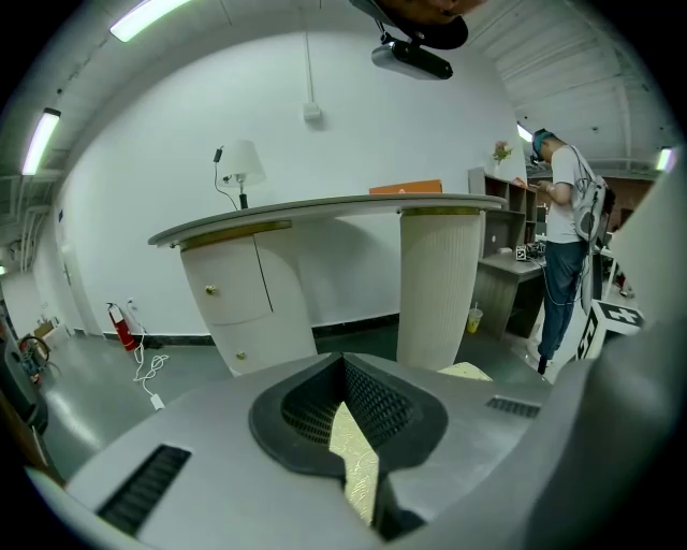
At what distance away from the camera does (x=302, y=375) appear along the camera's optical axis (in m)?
0.078

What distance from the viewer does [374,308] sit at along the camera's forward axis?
1.019 metres

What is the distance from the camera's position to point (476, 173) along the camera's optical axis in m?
0.792

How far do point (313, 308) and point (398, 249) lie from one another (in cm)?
61.8

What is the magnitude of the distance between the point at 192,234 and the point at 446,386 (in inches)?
17.47

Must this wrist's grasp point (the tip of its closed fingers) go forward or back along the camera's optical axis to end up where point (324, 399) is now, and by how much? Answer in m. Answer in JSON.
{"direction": "back", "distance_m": 0.025}

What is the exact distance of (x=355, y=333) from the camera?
103.4 centimetres

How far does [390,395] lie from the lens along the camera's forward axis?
6.5cm

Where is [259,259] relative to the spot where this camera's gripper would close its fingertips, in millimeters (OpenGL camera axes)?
(-225, 94, -288)

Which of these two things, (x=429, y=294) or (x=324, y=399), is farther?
(x=429, y=294)

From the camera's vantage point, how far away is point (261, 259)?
0.401m

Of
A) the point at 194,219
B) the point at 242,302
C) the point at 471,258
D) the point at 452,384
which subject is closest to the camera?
the point at 452,384

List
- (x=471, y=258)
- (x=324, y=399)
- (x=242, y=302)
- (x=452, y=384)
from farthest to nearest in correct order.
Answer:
(x=471, y=258) → (x=242, y=302) → (x=324, y=399) → (x=452, y=384)

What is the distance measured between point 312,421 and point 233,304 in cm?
41.0

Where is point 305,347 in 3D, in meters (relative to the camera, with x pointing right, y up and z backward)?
(-0.141, -0.278, -0.583)

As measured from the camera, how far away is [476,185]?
822mm

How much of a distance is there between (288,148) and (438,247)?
33.44 inches

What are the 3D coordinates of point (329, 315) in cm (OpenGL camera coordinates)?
(-8.3, -25.2, -99.1)

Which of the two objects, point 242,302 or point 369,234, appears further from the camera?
point 369,234

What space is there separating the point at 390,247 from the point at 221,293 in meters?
0.830

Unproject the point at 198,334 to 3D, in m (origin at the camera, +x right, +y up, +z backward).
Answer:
(-1.049, -0.436, -0.913)

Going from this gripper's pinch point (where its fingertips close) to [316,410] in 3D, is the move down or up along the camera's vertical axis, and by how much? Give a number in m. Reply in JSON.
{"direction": "down", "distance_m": 0.025}

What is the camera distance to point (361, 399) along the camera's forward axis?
0.274 ft

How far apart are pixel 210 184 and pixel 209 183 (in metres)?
0.011

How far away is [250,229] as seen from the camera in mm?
368

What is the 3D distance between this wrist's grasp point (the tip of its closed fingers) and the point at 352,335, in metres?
0.976

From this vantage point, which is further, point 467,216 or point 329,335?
point 329,335
